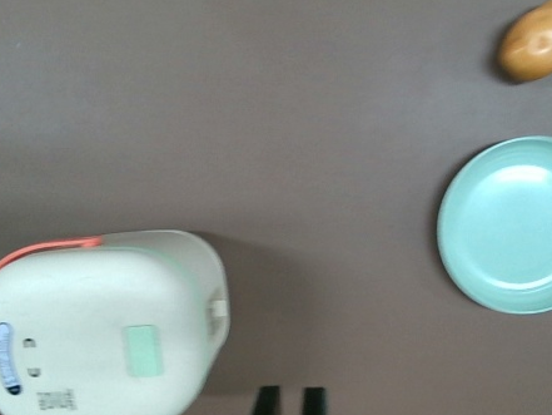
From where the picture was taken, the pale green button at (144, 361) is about 392 mm away.
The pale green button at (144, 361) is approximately 28 mm in width.
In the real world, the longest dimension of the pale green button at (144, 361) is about 43 mm.
